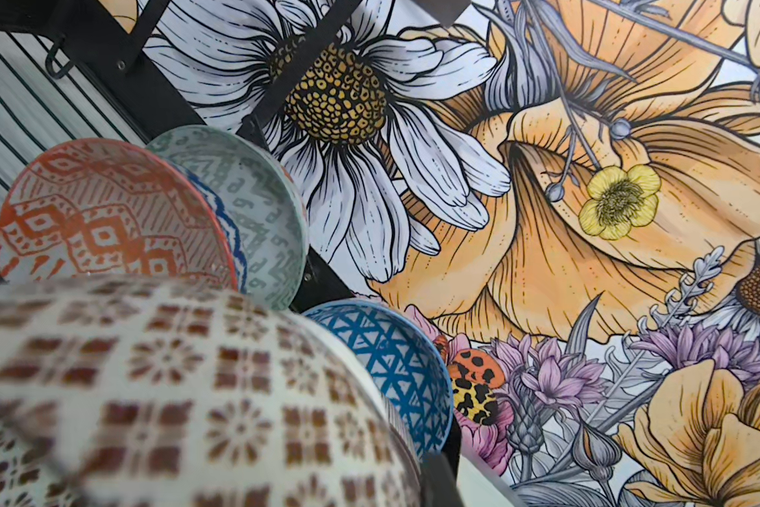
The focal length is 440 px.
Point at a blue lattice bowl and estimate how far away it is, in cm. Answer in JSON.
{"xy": [398, 356], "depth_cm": 30.0}
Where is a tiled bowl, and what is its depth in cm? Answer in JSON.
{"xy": [113, 434], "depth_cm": 4.4}
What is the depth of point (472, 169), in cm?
36.6
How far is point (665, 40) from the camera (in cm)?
31.0
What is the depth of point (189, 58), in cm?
37.8
